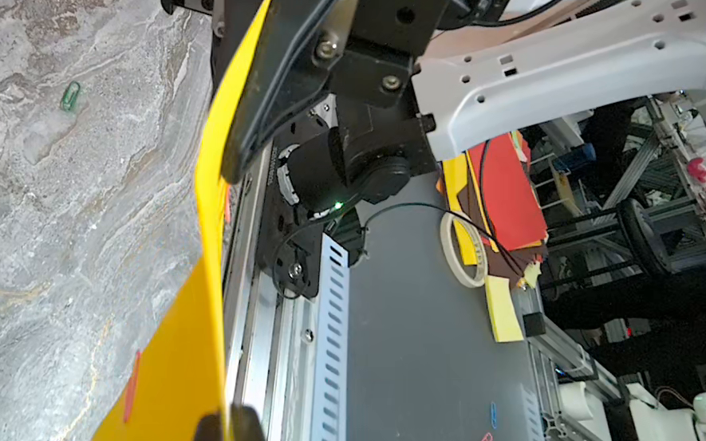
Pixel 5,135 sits 11.4 inches from the camera.
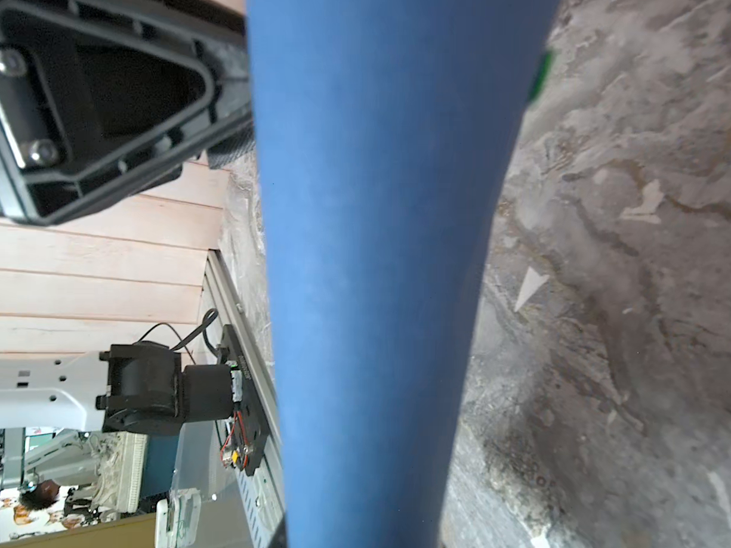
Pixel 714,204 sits 4.8 inches from the camera.
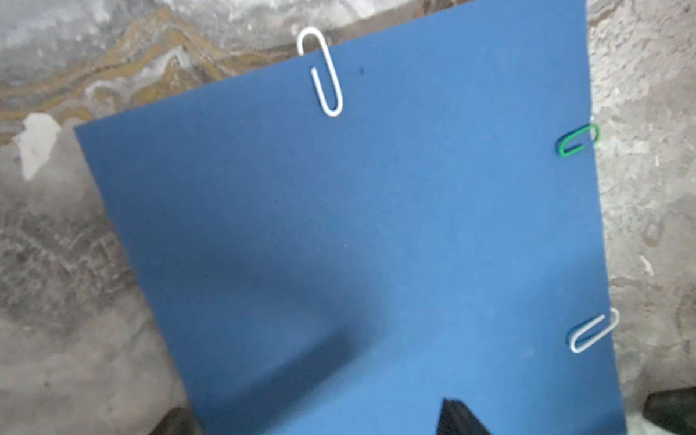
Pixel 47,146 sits 3.0 inches from the camera.
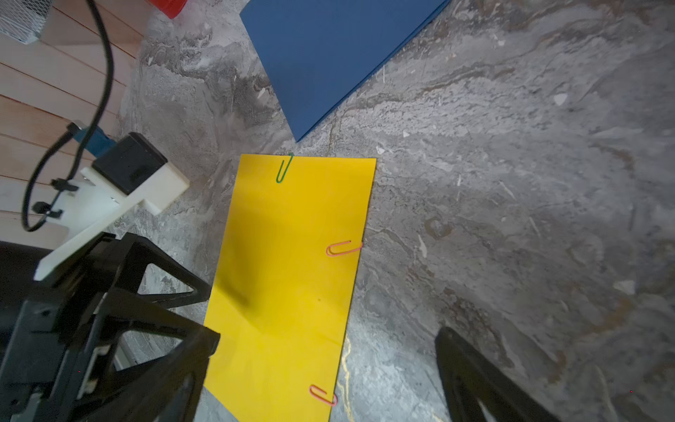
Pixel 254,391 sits 7.7 inches from the camera.
